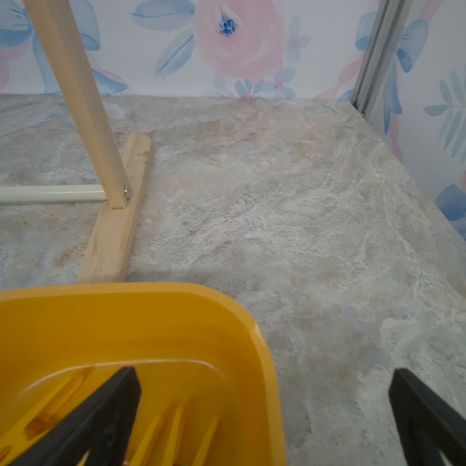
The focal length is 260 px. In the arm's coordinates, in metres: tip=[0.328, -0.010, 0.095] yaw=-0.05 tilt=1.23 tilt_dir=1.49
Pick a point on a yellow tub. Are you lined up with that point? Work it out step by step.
Yellow tub: pixel (19, 342)
Going straight down, the gripper lands at: (268, 397)
Error right in the image: about -0.134 m
Error up in the image: about 0.027 m
Image right, in the arm's axes = (cos(yaw), sin(yaw)) = (cos(-0.05), sin(-0.05)) = (0.999, -0.050)
Image up, in the arm's axes = (-sin(yaw), cos(yaw)) = (0.050, 0.999)
Move = error right * image right + error up * image up = -0.134 * (0.999, -0.050) + 0.027 * (0.050, 0.999) = (-0.133, 0.034) m
Target = tip + move = (0.328, -0.010) + (-0.133, 0.034) = (0.195, 0.024) m
Length of the move = sqrt((-0.133)^2 + 0.034^2) = 0.137 m
Lined up (within 0.02 m)? 0.137 >= 0.02, so no
